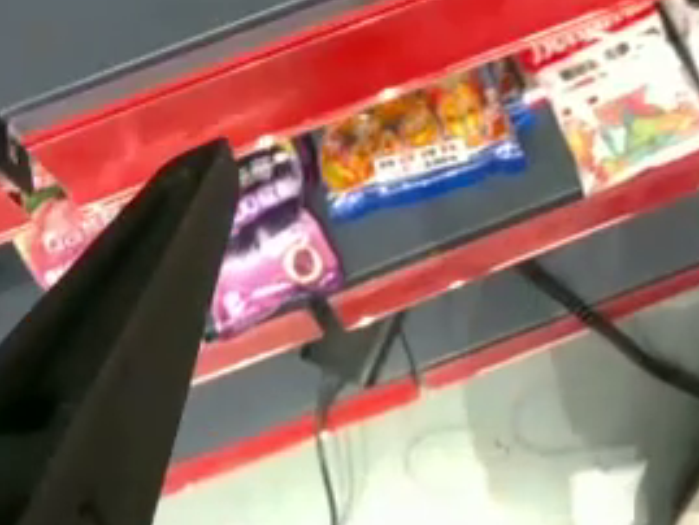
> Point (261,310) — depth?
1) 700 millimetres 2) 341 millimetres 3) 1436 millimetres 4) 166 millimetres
1
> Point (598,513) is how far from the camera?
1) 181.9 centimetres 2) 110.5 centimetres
2
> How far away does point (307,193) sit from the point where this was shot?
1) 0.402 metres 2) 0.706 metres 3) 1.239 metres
2
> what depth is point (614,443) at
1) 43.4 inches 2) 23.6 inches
1
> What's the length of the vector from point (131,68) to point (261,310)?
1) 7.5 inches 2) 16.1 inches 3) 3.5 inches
2
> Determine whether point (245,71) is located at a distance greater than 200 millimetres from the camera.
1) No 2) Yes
2
